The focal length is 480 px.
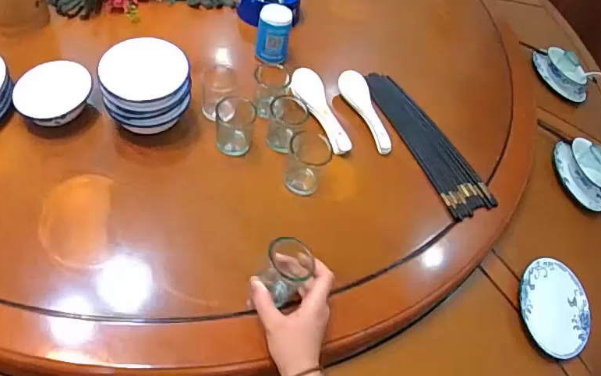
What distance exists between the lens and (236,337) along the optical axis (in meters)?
0.482

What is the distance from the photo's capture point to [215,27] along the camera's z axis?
2.619ft

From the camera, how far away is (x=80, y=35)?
0.745 metres

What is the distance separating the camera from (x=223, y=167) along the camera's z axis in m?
0.622

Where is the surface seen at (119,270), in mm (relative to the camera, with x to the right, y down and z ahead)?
(-202, 92, 505)

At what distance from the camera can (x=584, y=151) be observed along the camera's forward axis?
826 millimetres

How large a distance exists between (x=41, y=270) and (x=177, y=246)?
16.2cm

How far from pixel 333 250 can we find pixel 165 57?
0.316 meters

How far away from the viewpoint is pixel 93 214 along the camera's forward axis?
54.0 centimetres

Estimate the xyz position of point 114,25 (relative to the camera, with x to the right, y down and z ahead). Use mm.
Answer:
(-303, -293, 758)

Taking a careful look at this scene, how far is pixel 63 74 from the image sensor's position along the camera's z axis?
592mm

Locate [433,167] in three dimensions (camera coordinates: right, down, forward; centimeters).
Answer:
(19.7, -3.3, 68.2)

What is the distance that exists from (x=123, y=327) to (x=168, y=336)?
0.164ft

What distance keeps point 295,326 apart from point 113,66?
0.375m

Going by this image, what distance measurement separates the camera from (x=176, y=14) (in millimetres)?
784

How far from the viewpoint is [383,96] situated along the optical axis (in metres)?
0.737

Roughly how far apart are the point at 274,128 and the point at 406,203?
20.5cm
